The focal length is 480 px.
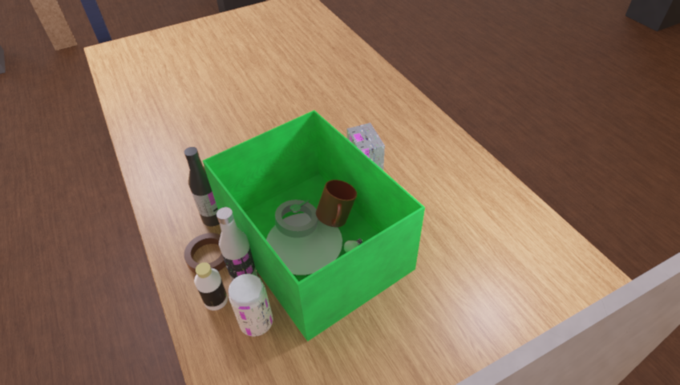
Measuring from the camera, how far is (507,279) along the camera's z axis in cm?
108.8

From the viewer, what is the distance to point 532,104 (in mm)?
2646

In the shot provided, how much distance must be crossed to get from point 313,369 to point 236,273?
0.859 ft

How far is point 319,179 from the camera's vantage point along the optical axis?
1318 mm

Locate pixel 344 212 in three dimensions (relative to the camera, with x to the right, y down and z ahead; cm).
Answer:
(1.0, 4.7, 113.4)

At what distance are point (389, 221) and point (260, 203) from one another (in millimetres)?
361

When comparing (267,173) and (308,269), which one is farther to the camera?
(267,173)

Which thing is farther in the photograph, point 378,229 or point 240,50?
point 240,50

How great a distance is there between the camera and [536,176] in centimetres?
227.1

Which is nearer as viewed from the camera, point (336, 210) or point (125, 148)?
point (336, 210)

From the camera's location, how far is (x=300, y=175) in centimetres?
128.8

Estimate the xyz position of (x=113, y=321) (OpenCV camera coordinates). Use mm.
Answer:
(-858, 488, 1810)

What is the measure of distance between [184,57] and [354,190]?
100.5cm

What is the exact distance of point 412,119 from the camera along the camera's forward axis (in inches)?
58.60

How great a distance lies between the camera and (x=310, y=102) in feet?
5.135

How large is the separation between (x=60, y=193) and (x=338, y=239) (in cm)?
174.2

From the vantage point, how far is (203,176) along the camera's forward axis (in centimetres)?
110.8
